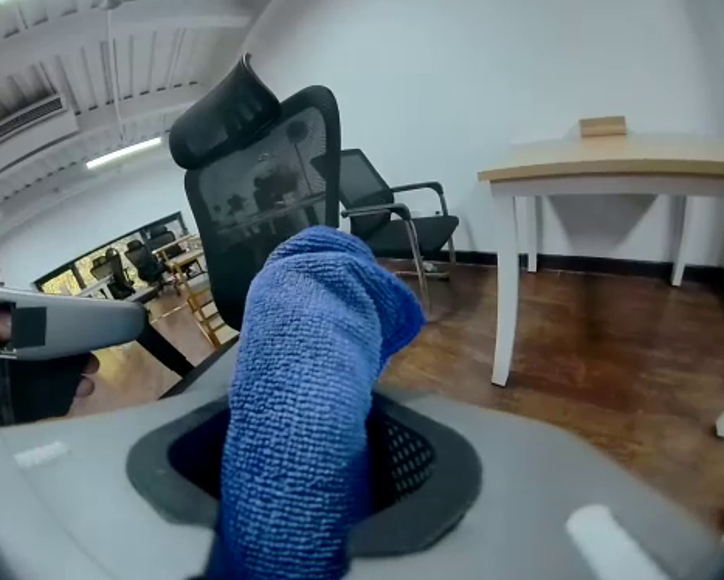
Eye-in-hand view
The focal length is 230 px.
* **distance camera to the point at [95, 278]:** 8.0 ft.
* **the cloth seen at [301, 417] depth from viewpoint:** 0.2 ft.
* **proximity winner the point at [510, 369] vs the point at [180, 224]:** The point at [510, 369].
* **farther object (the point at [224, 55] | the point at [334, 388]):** The point at [224, 55].
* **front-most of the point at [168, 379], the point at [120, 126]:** The point at [168, 379].
